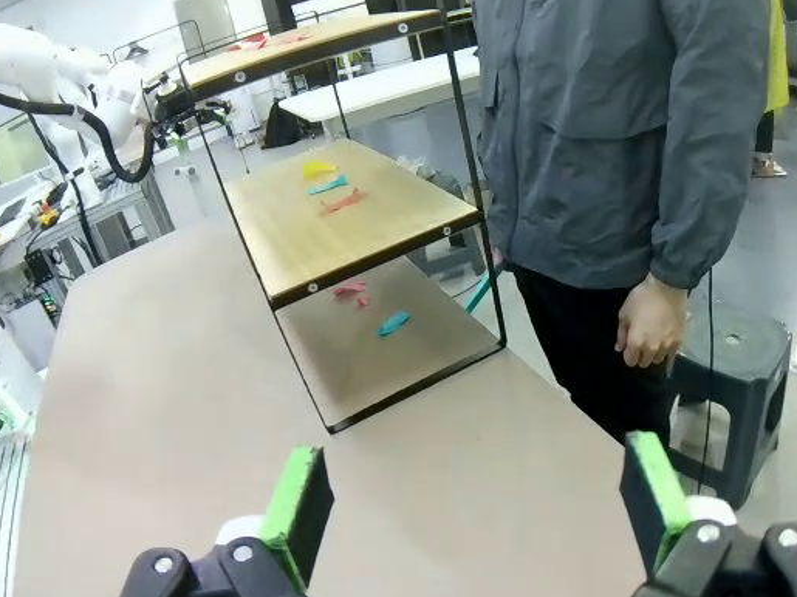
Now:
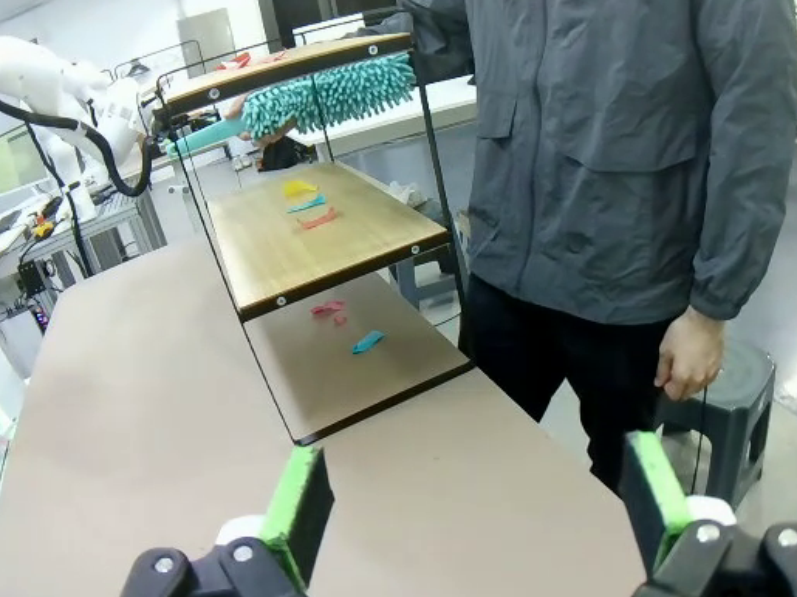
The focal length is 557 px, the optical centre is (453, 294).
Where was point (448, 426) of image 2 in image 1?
[483, 408]
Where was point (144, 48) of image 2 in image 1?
[142, 31]
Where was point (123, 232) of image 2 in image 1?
[129, 216]
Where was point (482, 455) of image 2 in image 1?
[519, 437]
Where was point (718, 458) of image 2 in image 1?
[737, 429]
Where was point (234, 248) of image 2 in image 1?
[257, 233]
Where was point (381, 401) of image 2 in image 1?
[413, 384]
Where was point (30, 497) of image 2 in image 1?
[55, 496]
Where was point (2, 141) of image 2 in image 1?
[3, 131]
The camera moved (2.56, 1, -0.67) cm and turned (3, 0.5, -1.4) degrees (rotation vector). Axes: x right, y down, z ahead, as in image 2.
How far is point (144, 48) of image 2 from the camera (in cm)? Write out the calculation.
In image 1: (142, 31)
Lens distortion: too large to triangulate
Depth ≈ 496.1 cm
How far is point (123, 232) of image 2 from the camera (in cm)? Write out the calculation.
In image 1: (129, 216)
Lens distortion: too large to triangulate
Depth ≈ 248.9 cm
